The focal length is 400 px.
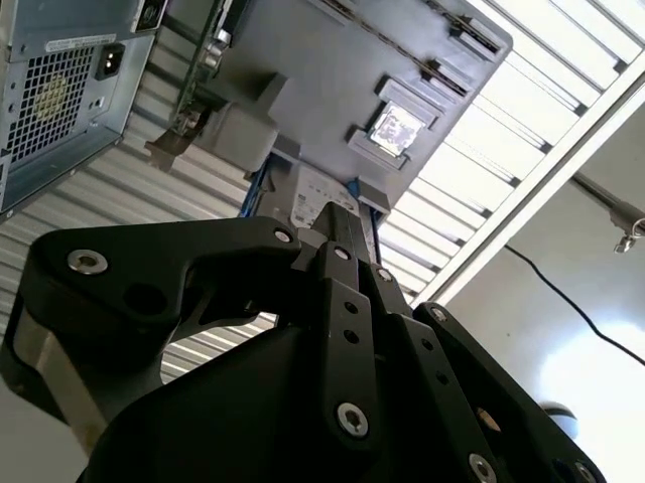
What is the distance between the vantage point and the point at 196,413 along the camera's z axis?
5.9 centimetres

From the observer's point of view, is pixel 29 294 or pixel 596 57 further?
pixel 596 57

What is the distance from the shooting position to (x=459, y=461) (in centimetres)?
6.2

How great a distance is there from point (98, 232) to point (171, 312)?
0.024 m

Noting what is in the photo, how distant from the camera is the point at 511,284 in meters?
1.463

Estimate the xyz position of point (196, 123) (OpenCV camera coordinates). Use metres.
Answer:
(-0.092, -0.087, 0.293)

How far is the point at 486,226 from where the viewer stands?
0.404 meters

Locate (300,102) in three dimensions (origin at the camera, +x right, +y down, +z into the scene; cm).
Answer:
(-1.7, -11.6, 33.4)

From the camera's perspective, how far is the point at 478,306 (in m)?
1.521

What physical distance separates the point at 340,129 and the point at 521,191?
18.8cm

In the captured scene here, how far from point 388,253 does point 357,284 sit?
1.052ft

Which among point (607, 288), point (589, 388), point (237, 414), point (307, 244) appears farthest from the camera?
point (589, 388)

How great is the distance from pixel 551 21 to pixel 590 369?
185.7 cm

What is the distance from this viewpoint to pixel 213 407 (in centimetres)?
6.2

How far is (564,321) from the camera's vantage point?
5.112 ft

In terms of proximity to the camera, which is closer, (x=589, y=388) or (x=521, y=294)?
(x=521, y=294)

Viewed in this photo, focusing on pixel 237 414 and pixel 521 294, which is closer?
pixel 237 414

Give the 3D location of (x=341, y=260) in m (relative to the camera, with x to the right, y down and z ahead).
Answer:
(0.006, 0.006, 0.116)

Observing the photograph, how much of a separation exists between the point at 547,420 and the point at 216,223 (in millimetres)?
90

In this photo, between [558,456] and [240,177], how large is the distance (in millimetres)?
341

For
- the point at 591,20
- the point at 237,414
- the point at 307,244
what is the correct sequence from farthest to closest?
1. the point at 591,20
2. the point at 307,244
3. the point at 237,414

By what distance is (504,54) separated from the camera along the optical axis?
313 mm

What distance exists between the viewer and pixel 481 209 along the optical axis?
1.301 ft
